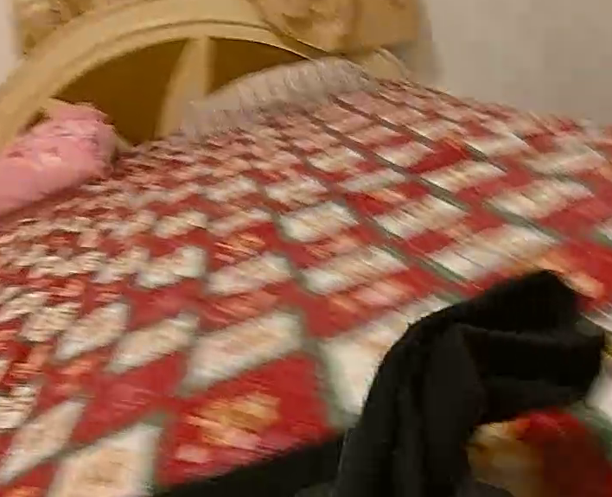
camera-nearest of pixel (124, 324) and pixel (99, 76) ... pixel (124, 324)
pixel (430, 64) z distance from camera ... 1.93 m
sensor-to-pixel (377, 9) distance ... 1.81 m
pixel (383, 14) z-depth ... 1.81 m
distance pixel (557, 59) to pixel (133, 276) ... 1.76 m
